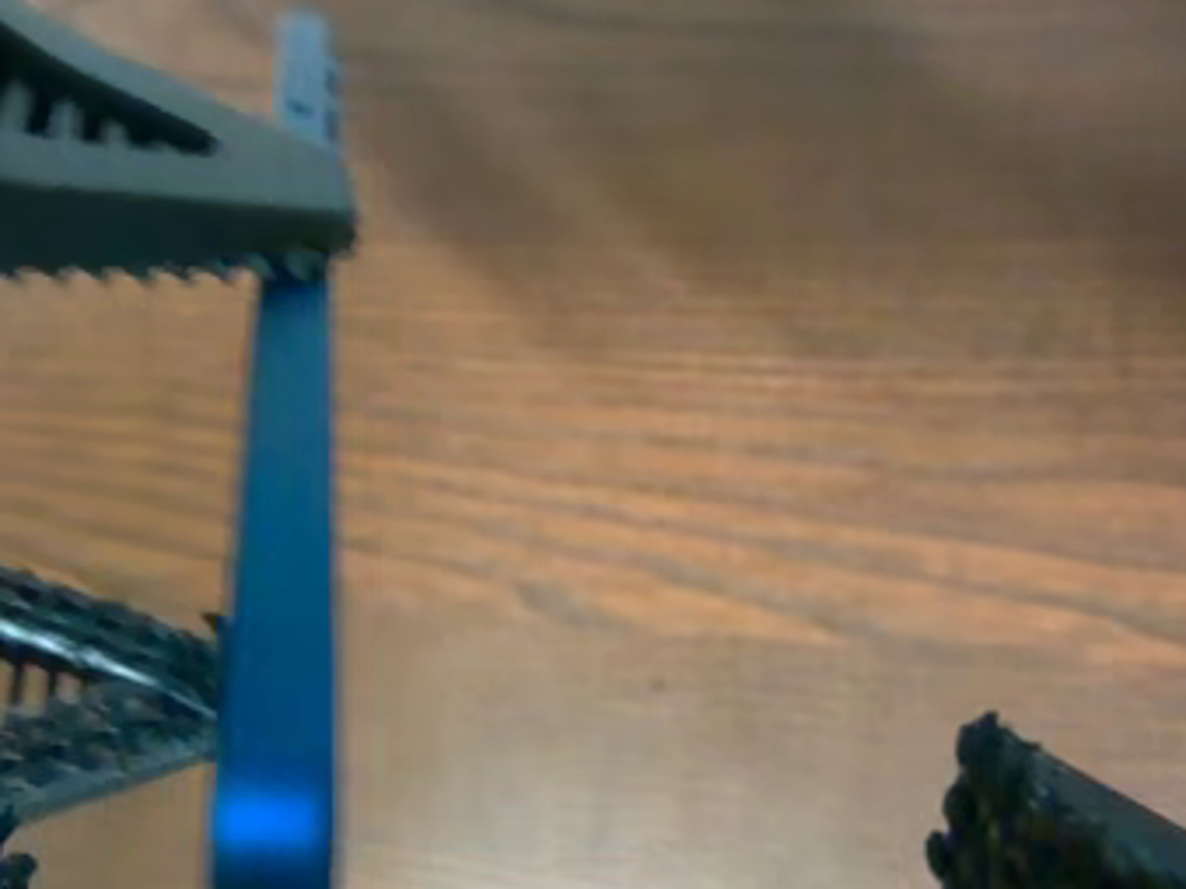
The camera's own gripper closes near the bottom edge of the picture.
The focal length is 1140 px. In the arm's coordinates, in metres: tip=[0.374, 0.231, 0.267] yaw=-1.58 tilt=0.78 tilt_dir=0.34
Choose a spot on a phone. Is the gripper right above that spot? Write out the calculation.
Phone: pixel (267, 638)
Spot straight below the gripper: (427, 873)
Offset right in the picture: about -0.001 m
Offset up in the picture: about 0.016 m
Picture right, in the arm's axes = (cos(yaw), sin(yaw)) = (cos(-1.58), sin(-1.58)) = (-0.009, -1.000)
Picture up, in the arm's axes = (-sin(yaw), cos(yaw)) = (1.000, -0.009)
Move = offset right * picture right + offset up * picture up = -0.001 * (-0.009, -1.000) + 0.016 * (1.000, -0.009) = (0.016, 0.001) m
New position = tip + move = (0.374, 0.231) + (0.016, 0.001) = (0.390, 0.232) m
Length of the move = sqrt(0.016^2 + 0.001^2) = 0.016 m
Lined up (within 0.02 m)? 0.016 < 0.02, so yes
